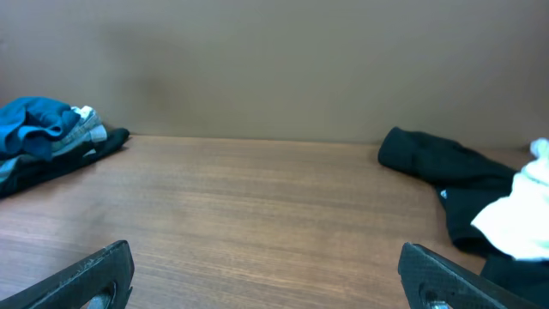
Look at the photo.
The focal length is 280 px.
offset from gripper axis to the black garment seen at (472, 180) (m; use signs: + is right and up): (0.28, -0.13)
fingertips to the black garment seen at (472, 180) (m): 0.41
